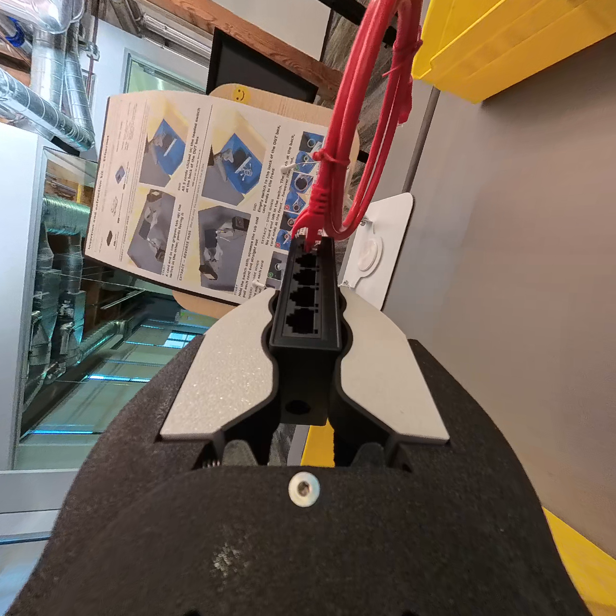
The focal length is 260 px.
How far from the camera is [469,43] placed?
25.5 centimetres

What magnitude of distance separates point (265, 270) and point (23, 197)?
2801 millimetres

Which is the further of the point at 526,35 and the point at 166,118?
the point at 166,118

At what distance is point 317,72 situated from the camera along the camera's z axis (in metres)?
2.451

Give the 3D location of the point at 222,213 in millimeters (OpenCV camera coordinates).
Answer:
(-130, -143, 392)

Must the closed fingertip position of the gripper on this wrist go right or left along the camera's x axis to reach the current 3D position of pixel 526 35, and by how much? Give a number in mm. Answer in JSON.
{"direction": "right", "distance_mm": 201}

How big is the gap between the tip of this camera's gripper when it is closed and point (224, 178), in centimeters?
32.8

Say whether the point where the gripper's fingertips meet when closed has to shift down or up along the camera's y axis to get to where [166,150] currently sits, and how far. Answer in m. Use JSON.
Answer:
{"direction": "up", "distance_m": 0.232}

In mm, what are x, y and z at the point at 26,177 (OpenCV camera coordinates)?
(-2174, -1009, 1994)

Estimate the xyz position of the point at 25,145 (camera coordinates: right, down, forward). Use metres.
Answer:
(-2.137, -1.232, 1.955)

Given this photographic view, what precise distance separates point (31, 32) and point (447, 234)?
420.0 centimetres

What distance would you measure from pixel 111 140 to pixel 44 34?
3.380 metres

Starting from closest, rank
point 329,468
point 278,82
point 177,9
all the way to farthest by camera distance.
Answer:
point 329,468, point 278,82, point 177,9

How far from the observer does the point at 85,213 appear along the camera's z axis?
363.2cm

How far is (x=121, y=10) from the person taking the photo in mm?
2893

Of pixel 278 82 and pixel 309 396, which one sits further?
pixel 278 82

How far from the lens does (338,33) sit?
368.2cm

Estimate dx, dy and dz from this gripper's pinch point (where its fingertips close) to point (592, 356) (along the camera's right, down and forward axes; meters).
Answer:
(0.222, 0.047, 0.057)

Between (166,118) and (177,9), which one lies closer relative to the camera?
(166,118)

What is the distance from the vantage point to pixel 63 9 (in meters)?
2.036

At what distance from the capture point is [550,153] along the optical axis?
0.255 m

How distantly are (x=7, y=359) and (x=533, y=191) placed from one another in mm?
3437

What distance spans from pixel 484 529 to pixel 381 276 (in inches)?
17.32

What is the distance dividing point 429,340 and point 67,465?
377.4cm

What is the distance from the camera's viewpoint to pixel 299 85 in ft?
2.612

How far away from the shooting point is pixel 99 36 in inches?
113.83

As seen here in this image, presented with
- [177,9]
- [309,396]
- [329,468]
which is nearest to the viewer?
[329,468]
